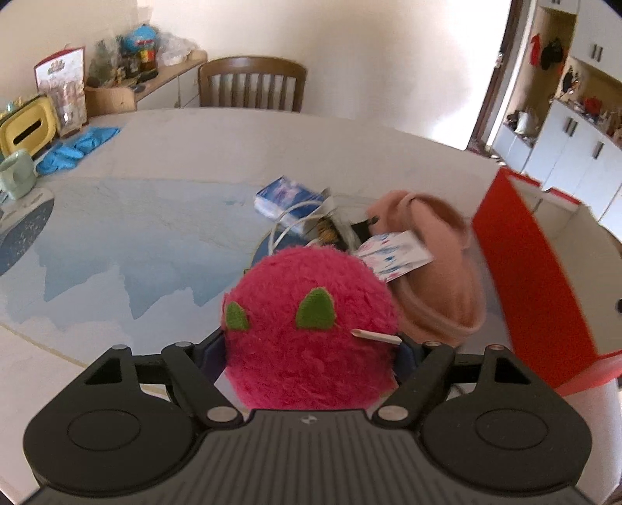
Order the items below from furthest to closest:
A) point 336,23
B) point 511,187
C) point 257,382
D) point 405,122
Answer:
point 405,122, point 336,23, point 511,187, point 257,382

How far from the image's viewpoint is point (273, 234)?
1.092 feet

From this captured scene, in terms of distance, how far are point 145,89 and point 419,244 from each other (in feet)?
2.85

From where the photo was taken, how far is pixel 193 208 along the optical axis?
35.9 centimetres

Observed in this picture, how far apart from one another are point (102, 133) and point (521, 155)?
3.08 meters

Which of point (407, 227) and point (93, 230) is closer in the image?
point (407, 227)

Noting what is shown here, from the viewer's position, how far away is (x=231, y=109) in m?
0.60

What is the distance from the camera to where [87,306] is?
243 millimetres

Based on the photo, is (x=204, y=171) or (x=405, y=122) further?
(x=405, y=122)

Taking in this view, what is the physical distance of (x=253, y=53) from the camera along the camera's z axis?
1011 mm

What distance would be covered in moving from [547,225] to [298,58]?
1.13 meters

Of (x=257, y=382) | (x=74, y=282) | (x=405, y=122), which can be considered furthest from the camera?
(x=405, y=122)

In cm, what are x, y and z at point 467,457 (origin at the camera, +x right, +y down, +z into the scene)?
(3.1, 3.9, 4.0)

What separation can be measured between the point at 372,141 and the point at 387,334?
514 mm

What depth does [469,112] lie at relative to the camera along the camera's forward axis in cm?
112.4

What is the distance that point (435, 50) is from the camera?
93.4 cm

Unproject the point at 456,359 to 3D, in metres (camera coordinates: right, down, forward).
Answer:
(0.052, 0.035, 0.087)

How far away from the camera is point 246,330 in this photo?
0.388ft

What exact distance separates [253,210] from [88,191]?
0.975ft

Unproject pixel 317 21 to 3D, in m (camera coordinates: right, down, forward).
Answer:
(0.038, -0.971, 0.898)

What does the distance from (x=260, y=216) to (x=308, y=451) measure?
33.0 centimetres

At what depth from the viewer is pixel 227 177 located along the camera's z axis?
0.41m

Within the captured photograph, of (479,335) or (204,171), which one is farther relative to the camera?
(204,171)
